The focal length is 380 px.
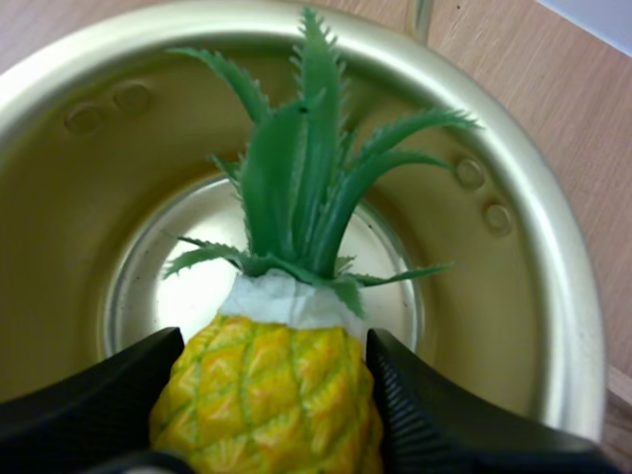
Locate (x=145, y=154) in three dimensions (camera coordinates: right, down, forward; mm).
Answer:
(-57, -28, 125)

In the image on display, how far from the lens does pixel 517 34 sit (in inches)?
7.29

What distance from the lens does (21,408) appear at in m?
0.067

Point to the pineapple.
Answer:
[266,386]

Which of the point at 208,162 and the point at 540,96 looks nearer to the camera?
the point at 208,162

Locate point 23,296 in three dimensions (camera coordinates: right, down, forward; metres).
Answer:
(-0.085, 0.016, 0.108)

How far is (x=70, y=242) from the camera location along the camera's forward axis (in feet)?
0.397

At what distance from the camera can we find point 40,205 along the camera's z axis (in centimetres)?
10.7

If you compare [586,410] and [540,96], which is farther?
[540,96]

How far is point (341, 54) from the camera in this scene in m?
0.096

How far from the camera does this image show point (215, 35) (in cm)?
9.6

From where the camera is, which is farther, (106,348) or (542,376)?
(106,348)

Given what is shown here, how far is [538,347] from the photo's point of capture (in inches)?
3.57

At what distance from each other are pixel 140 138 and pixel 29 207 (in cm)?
3.6

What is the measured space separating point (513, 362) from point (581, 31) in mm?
180

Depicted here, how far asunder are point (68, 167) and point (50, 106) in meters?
0.020

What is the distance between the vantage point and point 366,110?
104 millimetres

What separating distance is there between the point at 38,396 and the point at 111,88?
0.249ft
